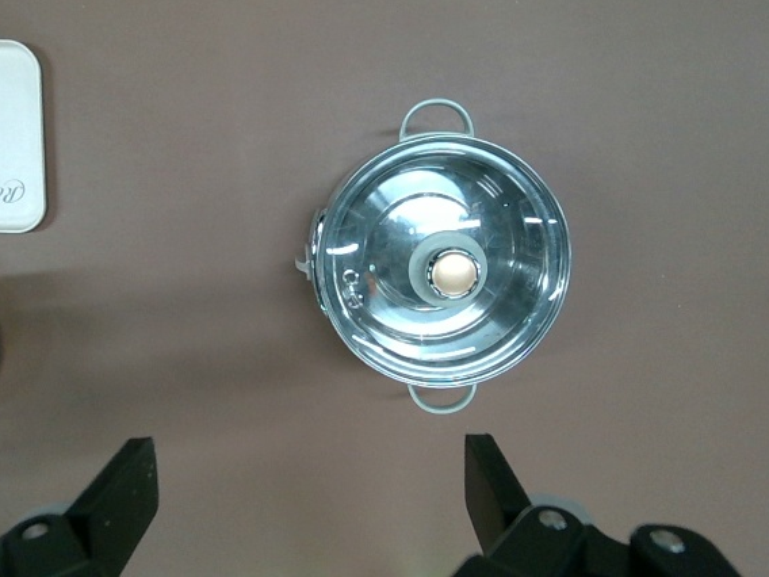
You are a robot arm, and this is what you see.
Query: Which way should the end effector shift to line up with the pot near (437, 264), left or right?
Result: right
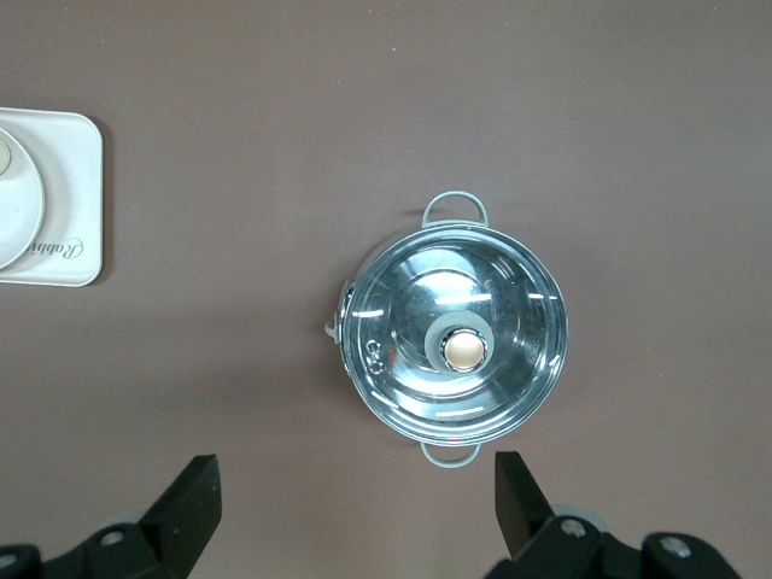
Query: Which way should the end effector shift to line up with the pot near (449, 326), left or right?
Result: right
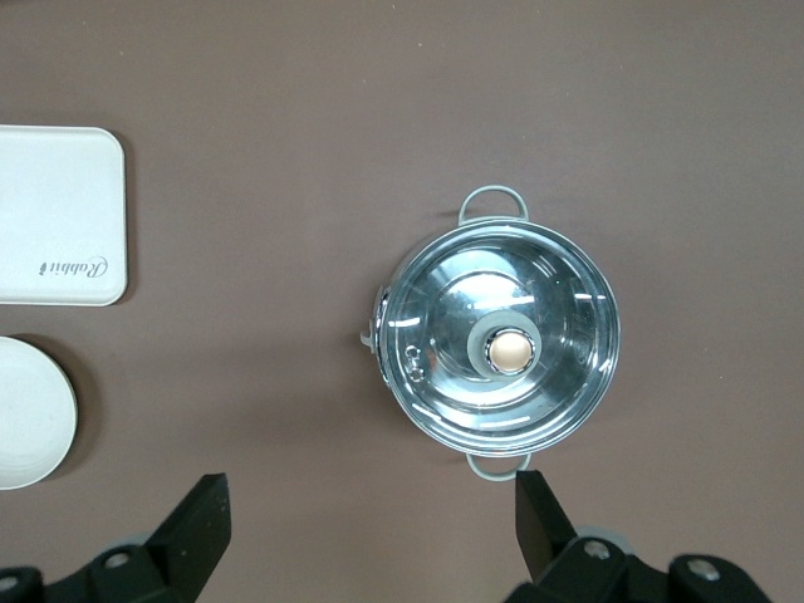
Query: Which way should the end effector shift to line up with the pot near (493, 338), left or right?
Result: right
